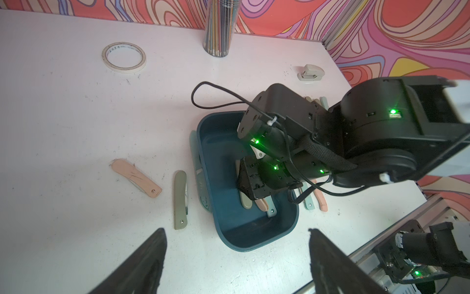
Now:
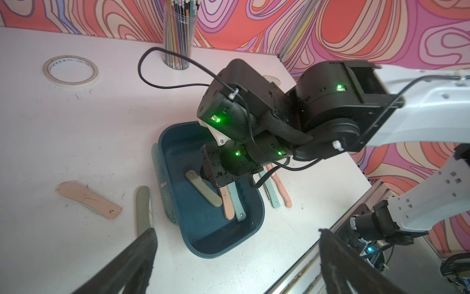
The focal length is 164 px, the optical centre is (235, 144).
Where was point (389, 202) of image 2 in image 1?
[454, 225]
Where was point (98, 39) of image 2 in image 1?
[146, 26]
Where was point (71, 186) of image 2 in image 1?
[121, 163]
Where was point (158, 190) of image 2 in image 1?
[194, 176]
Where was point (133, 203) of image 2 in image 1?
[171, 186]
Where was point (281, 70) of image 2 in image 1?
[325, 59]
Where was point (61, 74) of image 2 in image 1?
[115, 60]
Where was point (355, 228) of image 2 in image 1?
[401, 246]
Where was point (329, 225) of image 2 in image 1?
[369, 238]
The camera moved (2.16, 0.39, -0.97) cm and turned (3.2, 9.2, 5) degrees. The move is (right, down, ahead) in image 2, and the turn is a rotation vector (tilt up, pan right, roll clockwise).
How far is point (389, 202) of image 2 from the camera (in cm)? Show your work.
Match in image 1: (454, 225)
Lens distortion: small, but non-square pixels can throw off triangulation
Depth by eye ≈ 37.7 cm
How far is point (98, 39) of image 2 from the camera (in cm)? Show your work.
Match in image 1: (146, 26)
Lens distortion: small, but non-square pixels can throw off triangulation
Depth by eye ≈ 45.1 cm
